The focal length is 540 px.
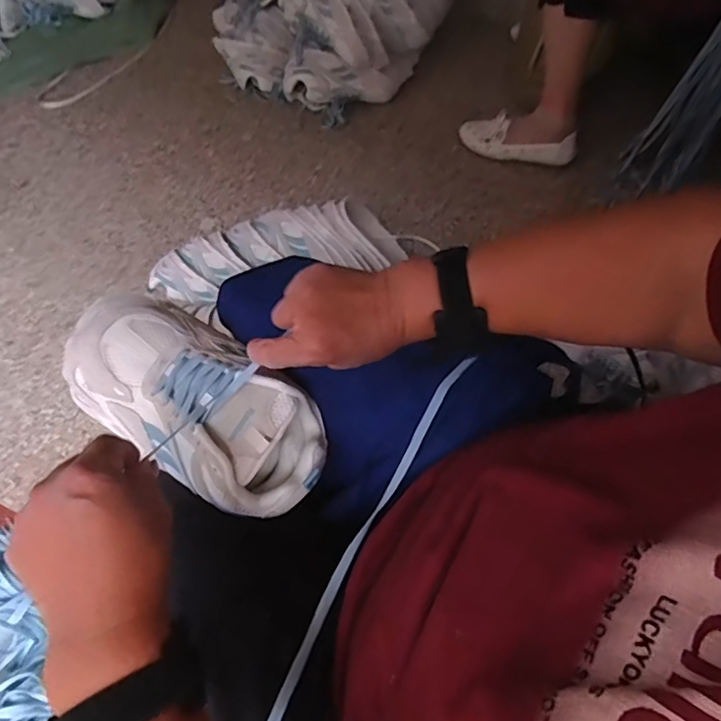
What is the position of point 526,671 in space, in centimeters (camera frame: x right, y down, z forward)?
(7.0, 13.1, 22.5)

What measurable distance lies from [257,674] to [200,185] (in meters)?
1.006

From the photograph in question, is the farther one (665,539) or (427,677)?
(427,677)

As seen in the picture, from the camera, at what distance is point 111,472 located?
0.288 m

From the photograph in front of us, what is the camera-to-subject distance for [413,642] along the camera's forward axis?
288 mm

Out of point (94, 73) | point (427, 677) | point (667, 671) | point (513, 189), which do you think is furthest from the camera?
point (94, 73)

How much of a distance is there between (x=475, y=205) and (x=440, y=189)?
8.2 centimetres

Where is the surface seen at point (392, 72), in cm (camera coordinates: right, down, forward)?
(6.9, -62.8, 121.4)

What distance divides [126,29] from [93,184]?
0.498 meters

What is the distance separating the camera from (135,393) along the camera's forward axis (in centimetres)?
44.0

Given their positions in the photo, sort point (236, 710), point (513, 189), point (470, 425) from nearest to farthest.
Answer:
point (236, 710)
point (470, 425)
point (513, 189)

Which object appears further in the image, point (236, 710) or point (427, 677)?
point (236, 710)

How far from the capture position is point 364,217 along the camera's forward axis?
1035 millimetres

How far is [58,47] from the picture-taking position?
132.6 cm

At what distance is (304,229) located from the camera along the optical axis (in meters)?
0.936

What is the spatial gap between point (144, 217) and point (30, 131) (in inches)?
14.11

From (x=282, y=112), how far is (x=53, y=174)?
0.516m

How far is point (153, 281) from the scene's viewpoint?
3.083 ft

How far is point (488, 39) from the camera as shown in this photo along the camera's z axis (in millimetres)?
1355

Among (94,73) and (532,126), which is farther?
(94,73)

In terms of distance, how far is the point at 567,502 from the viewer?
0.888 ft

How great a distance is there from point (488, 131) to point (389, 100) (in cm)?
23.8

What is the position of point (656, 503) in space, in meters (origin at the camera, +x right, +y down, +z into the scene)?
(0.128, 0.062, 0.236)
